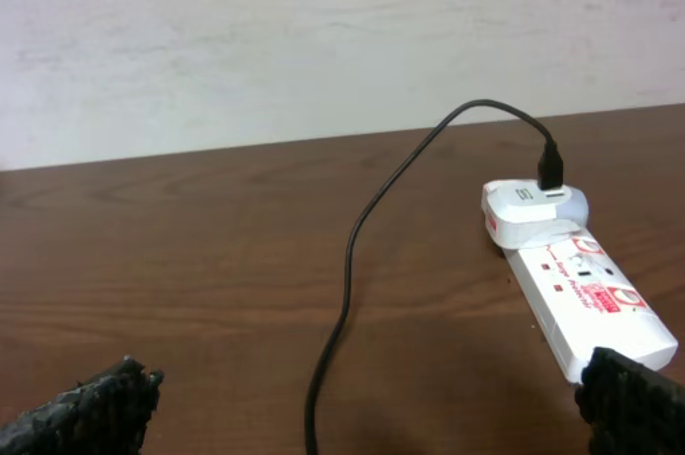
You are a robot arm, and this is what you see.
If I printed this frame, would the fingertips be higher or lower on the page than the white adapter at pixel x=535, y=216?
Lower
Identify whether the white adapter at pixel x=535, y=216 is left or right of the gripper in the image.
Right
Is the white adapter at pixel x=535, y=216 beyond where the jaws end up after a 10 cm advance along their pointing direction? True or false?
True
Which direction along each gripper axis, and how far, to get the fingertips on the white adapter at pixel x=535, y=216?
Right: 12.9 cm, down: 4.3 cm and forward: 22.0 cm
